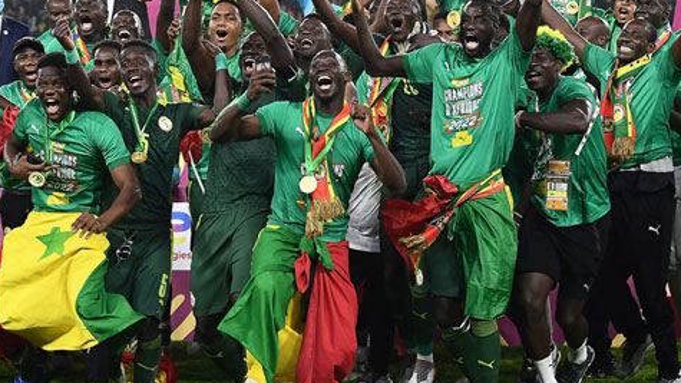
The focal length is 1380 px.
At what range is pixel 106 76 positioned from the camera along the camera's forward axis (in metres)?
7.42

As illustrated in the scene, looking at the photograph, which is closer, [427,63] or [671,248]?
[427,63]

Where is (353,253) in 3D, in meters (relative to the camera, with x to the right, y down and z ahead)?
(0.08, 0.36, 8.19)

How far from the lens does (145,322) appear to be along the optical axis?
23.0 ft

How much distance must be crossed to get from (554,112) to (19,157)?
2.79m

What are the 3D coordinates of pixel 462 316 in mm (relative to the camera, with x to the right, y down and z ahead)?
(608, 623, 6989)

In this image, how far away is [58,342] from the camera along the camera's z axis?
687 cm

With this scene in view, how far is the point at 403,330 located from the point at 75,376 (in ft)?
7.03

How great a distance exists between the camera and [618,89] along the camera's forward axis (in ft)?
26.5

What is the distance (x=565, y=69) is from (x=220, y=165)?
78.6 inches

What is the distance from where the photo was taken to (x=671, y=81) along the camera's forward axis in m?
8.07

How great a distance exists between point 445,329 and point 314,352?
82cm

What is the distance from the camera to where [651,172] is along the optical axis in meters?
8.18

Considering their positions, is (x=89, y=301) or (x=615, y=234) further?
(x=615, y=234)

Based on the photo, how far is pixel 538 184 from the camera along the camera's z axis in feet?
24.8

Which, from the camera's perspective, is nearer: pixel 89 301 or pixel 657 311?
pixel 89 301

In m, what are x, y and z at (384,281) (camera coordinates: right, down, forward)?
(0.26, 0.53, 8.20)

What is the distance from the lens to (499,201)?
6859 mm

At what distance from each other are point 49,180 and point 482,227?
2198mm

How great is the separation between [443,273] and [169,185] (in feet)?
4.99

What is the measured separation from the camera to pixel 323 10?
295 inches
